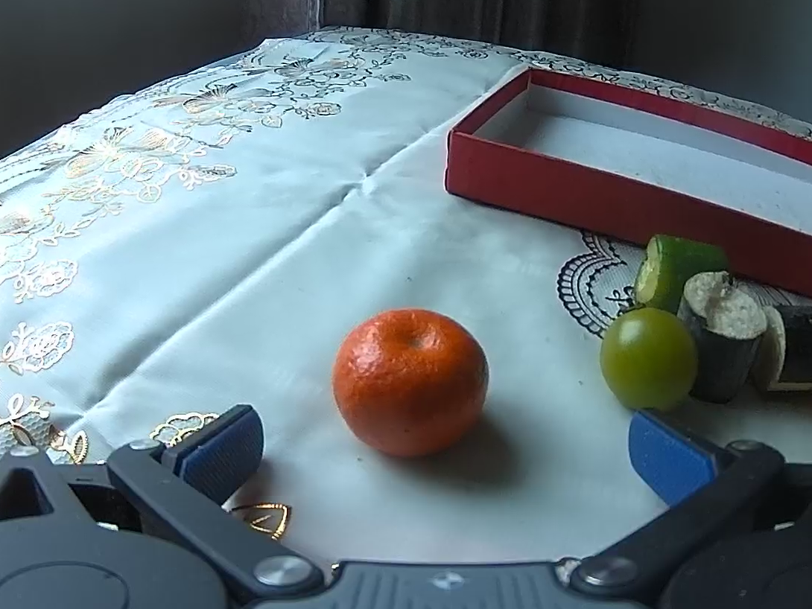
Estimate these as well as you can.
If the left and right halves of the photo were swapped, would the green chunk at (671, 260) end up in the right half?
no

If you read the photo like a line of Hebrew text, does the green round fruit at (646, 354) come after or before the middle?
before

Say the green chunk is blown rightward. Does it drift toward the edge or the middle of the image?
the edge

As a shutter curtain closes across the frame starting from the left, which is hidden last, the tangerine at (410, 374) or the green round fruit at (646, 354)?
the green round fruit

